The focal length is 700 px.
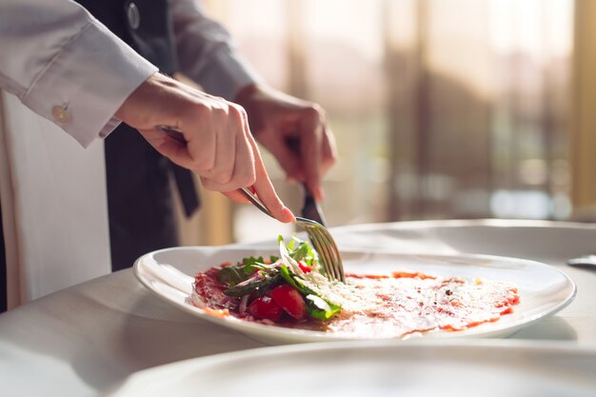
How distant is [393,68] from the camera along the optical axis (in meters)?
3.01

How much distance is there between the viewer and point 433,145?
306 cm

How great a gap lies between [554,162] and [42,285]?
2657 mm

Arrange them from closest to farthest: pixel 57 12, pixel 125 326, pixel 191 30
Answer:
1. pixel 125 326
2. pixel 57 12
3. pixel 191 30

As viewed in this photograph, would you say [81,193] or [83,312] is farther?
[81,193]

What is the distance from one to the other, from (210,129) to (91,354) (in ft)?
0.88

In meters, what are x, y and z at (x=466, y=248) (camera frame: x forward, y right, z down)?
(1.06, 0.25, 0.07)

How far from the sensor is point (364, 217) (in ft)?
10.2

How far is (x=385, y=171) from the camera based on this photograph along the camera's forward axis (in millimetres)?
3090

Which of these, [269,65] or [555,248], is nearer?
[555,248]

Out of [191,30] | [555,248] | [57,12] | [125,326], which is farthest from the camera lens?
[191,30]

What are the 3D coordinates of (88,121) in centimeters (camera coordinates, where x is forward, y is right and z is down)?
(80, -24, -9)

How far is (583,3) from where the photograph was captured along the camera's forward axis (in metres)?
3.02

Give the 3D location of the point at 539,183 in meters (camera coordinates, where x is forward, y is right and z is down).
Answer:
(3.14, 1.08, -0.07)

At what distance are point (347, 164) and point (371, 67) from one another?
0.43 meters

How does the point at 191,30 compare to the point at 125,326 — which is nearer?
the point at 125,326

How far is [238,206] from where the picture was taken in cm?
304

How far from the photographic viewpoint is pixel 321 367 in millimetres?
385

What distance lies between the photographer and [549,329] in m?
0.65

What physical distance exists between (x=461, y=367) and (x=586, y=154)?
9.72 feet

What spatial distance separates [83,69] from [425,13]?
2.43 metres

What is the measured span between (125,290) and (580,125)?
9.06 ft

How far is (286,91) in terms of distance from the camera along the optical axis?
9.83 feet
